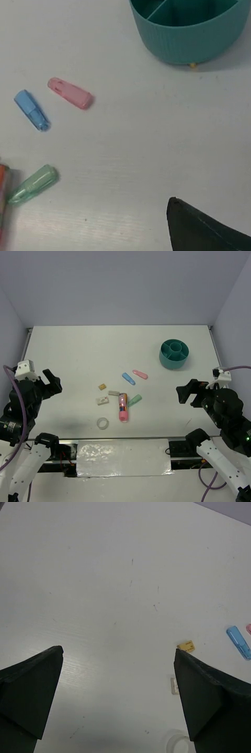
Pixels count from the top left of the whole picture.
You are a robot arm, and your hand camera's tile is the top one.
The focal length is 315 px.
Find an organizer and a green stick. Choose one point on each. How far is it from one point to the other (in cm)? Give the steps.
Organizer: at (192, 15), depth ≈ 39.3 cm
Green stick: at (32, 184), depth ≈ 45.5 cm
Gap in the image plane ≈ 30.4 cm
Depth gap = 45.5 - 39.3 = 6.2 cm
Straight-line distance = √(gap in the image plane² + depth gap²) = √(30.4² + 6.2²) = 31.0 cm
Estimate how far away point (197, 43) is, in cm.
37.8
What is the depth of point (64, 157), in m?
0.464
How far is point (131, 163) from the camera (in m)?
0.426
